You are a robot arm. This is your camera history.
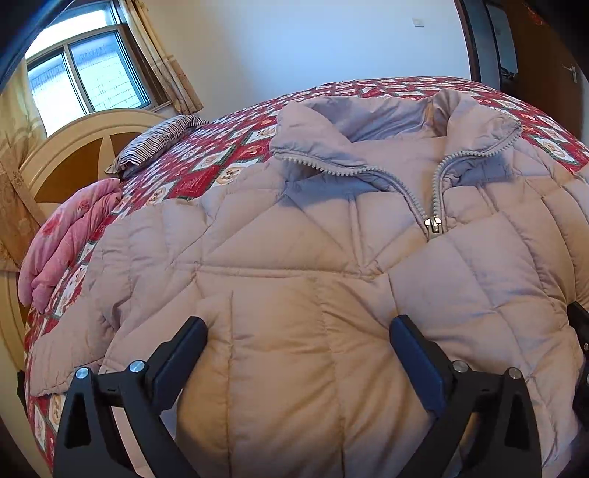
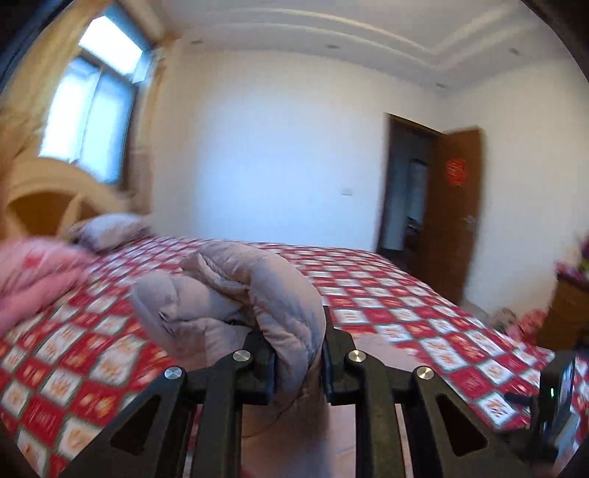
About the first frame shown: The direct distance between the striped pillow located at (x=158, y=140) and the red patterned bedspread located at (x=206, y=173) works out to 35 inches.
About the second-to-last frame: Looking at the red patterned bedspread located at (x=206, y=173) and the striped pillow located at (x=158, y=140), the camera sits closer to the red patterned bedspread.
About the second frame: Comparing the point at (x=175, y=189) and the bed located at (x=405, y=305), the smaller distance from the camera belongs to the bed located at (x=405, y=305).
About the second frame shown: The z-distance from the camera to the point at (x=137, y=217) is 49 inches.
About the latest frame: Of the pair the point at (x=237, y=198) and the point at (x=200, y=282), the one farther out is the point at (x=237, y=198).
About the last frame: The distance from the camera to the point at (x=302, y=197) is 89 inches.
